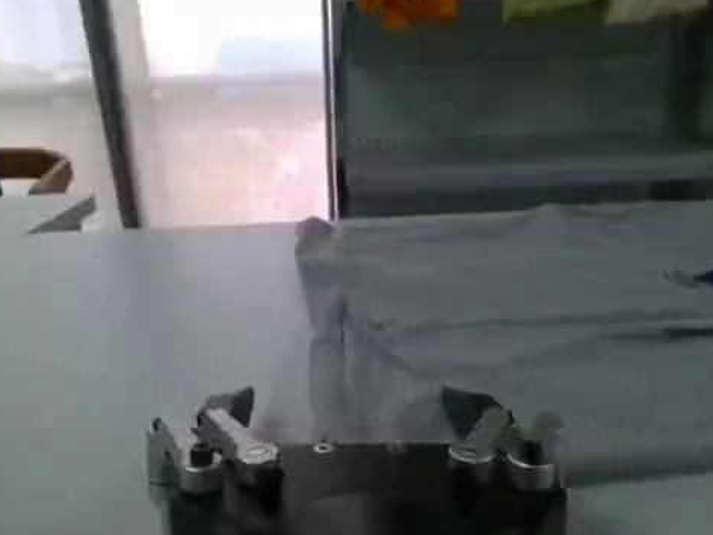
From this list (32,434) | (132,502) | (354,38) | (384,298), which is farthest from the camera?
(354,38)

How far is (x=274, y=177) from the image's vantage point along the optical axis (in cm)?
162.1

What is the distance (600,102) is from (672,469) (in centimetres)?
140.5

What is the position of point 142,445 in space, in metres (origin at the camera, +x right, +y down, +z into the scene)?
(-0.097, 0.081, 0.218)

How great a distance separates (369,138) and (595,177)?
57.4 centimetres

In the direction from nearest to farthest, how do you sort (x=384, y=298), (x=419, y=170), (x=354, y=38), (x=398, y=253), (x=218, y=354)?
1. (x=218, y=354)
2. (x=384, y=298)
3. (x=398, y=253)
4. (x=419, y=170)
5. (x=354, y=38)

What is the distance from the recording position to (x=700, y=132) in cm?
132.2

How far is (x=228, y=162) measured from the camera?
1603 millimetres

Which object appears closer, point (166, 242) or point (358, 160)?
point (166, 242)

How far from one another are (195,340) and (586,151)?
3.634 ft

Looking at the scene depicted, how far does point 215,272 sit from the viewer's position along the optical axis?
401 millimetres

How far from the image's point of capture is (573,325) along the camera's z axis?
0.29 metres

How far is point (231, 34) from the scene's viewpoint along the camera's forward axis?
4.799 feet

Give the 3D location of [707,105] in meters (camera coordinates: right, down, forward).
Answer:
(0.862, -0.400, 1.300)

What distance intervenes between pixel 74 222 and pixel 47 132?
3.957 ft

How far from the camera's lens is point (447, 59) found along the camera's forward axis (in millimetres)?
1315

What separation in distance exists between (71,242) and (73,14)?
134.1 cm

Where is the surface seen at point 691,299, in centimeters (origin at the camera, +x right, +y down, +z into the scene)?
(21.3, 2.1, 33.6)

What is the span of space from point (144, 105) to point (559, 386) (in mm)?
1613

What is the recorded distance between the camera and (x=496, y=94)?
1359mm

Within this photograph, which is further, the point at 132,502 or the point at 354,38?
the point at 354,38

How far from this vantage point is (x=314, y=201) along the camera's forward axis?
1.66 meters

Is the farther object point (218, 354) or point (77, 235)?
point (77, 235)
